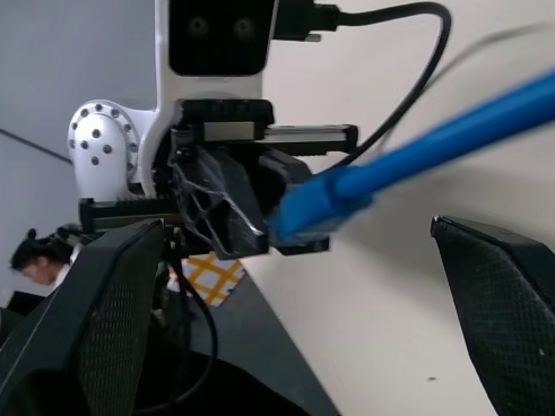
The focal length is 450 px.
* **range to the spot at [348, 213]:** 0.092 m.
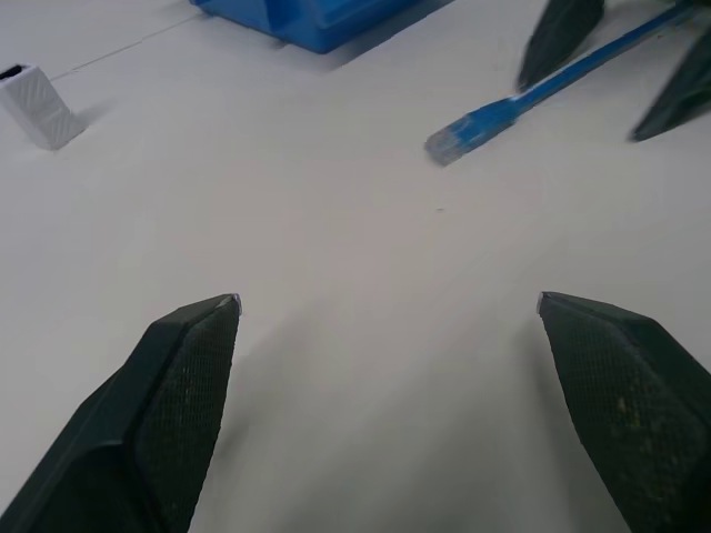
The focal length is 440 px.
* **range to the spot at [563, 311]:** 0.090 m.
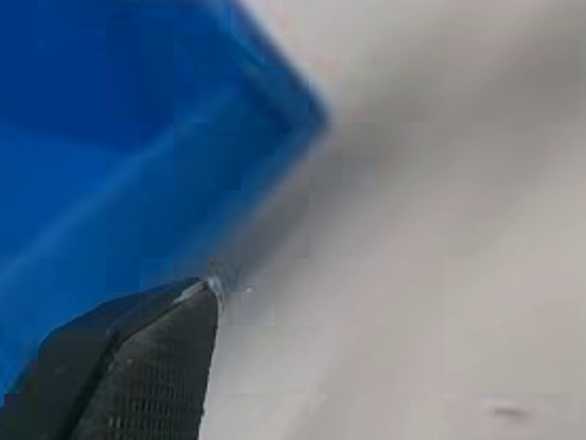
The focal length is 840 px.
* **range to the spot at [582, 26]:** 0.320 m.
